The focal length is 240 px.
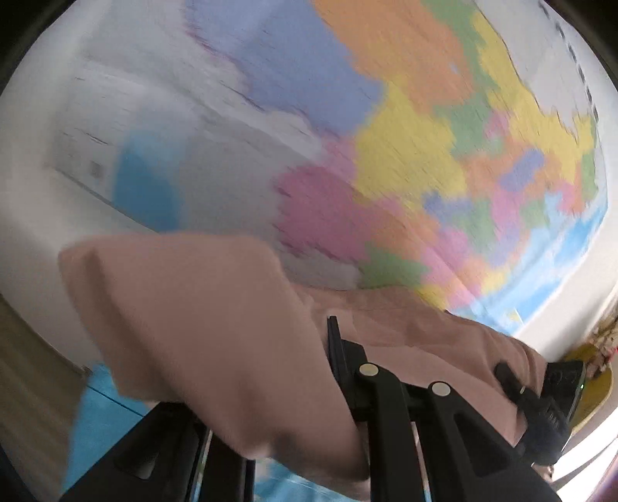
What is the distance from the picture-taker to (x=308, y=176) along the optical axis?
227mm

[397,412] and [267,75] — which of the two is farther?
[267,75]

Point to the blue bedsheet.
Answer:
(97, 425)

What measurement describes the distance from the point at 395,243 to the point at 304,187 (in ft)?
0.420

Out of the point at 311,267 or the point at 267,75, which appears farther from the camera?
the point at 311,267

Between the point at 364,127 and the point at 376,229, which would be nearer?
the point at 364,127

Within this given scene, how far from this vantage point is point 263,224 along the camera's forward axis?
0.837 ft

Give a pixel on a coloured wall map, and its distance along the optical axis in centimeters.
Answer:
(444, 134), 19.7 centimeters

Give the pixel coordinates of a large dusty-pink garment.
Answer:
[201, 328]

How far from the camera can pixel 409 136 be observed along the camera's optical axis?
0.661ft

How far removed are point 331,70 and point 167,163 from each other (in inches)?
7.73

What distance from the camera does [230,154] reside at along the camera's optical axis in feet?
0.692

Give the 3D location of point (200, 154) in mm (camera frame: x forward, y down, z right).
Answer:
(207, -114, -113)

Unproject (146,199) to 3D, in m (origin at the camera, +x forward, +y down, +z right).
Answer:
(0.228, -0.078, -0.197)

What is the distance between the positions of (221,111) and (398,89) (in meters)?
0.176

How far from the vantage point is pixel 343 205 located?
245mm

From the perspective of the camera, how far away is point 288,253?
0.909 feet

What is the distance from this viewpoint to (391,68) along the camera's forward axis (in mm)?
161

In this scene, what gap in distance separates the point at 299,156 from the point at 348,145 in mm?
51

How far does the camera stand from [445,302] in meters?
0.333

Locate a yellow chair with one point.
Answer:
[595, 382]
